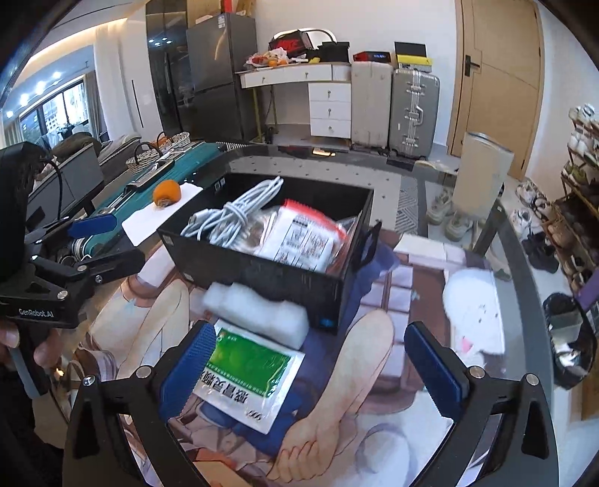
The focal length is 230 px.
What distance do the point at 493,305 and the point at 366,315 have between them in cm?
15.1

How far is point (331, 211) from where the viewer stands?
0.238 metres

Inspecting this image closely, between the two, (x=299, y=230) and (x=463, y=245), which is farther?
(x=463, y=245)

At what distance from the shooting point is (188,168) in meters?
0.562

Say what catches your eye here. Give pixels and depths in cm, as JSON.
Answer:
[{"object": "white foam block", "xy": [258, 311], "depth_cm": 16.4}, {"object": "black open box", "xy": [269, 277], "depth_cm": 15.8}, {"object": "green-and-white sachet", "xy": [246, 374], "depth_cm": 15.8}, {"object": "red-and-white packet", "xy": [303, 235], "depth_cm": 16.6}, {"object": "orange", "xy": [167, 192], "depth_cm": 34.0}]

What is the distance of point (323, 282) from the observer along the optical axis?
140 millimetres

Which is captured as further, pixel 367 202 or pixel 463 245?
pixel 463 245

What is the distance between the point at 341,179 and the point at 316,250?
27.6 centimetres

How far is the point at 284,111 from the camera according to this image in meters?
2.036

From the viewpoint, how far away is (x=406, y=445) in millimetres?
113

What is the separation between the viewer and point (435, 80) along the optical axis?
1.022 metres

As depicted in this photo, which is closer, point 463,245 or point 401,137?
point 463,245

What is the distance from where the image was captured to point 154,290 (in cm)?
22.2

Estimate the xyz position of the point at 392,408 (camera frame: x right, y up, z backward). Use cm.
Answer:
(6.1, -11.0, -13.7)

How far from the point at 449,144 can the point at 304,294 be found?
2311 millimetres

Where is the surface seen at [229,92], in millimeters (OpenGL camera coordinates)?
(-734, 1517, -1586)

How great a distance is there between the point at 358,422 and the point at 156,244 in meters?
0.328

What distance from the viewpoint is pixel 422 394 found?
0.141 metres
